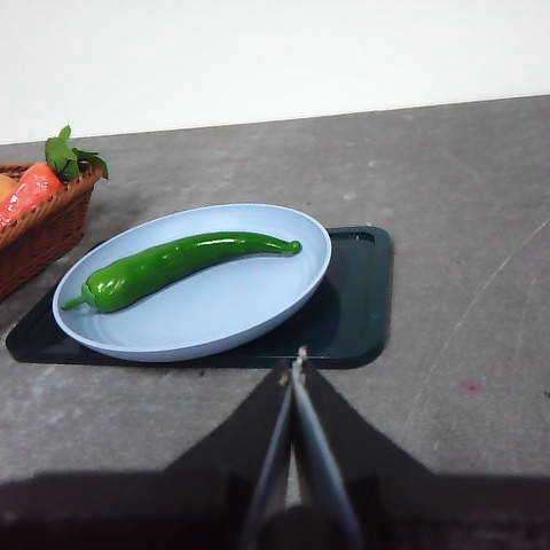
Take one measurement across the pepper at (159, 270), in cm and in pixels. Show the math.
Actual size ≈ 15.0 cm
Opposite edges: (74, 297), (269, 236)
Size in the image = √((269 − 74)² + (297 − 236)²) = 204 px
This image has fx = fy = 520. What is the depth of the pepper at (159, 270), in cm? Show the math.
Distance from the camera = focal length × actual size / size in the image = 520 × 15.0 / 204 = 38.2 cm
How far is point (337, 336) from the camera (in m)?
0.326
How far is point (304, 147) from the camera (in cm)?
64.3
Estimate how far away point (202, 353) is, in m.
0.307
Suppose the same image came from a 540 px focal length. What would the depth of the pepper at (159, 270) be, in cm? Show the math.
Distance from the camera = focal length × actual size / size in the image = 540 × 15.0 / 204 = 39.7 cm
